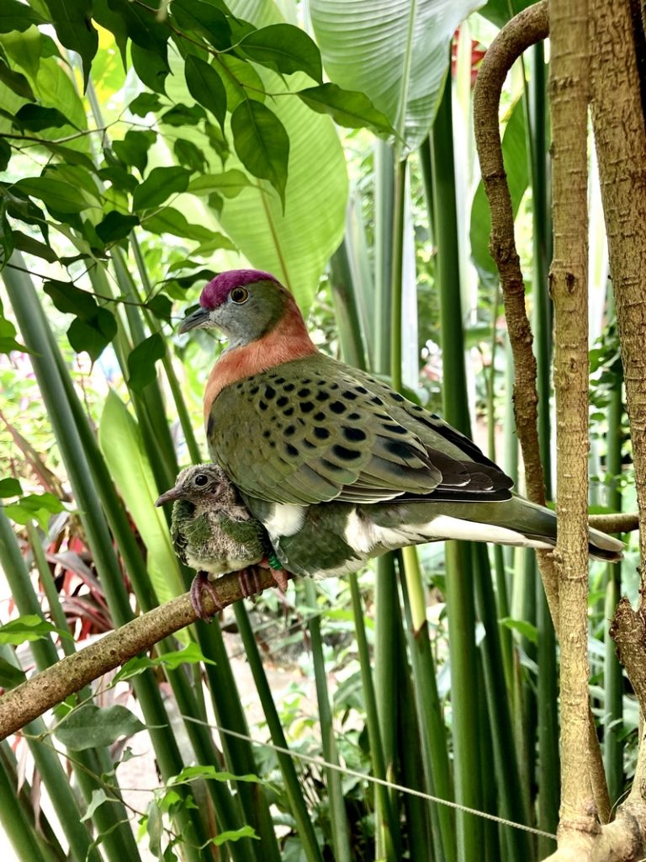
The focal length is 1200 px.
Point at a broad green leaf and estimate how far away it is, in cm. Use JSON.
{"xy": [140, 496], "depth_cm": 86.3}
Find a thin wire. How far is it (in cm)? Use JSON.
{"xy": [380, 780], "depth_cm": 71.9}
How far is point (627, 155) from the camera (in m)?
0.505
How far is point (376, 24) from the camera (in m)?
0.756
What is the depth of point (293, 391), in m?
0.656
